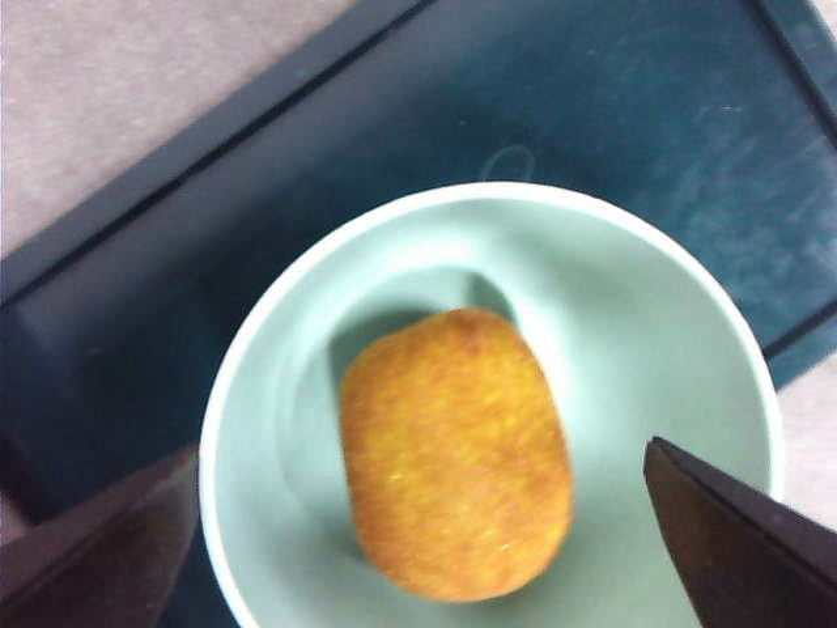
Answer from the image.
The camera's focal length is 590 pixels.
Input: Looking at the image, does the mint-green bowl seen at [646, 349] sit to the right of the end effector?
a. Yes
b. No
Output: a
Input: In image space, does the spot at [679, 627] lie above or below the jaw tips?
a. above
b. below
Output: b
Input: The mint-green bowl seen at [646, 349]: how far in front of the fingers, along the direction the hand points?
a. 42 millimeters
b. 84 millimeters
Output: a
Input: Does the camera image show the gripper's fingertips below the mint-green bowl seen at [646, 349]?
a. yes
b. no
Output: a
